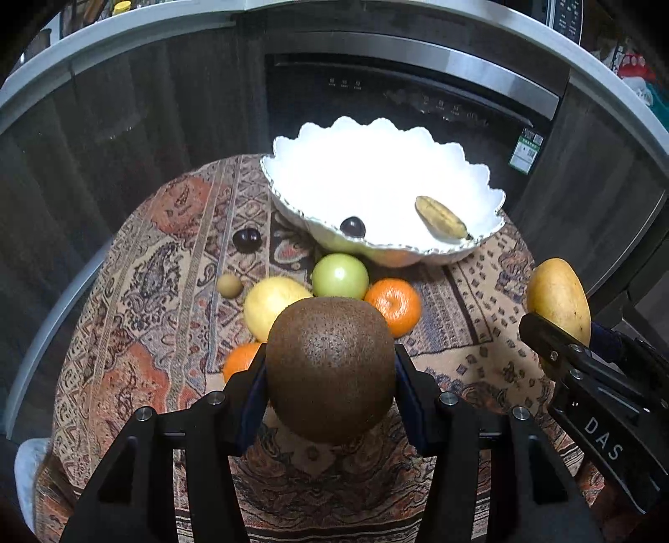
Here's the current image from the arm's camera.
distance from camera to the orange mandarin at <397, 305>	194 mm
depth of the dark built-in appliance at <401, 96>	365 mm
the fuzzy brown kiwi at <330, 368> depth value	84 mm
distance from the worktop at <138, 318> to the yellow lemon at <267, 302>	159 mm
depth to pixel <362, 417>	83 mm
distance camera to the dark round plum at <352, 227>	251 mm
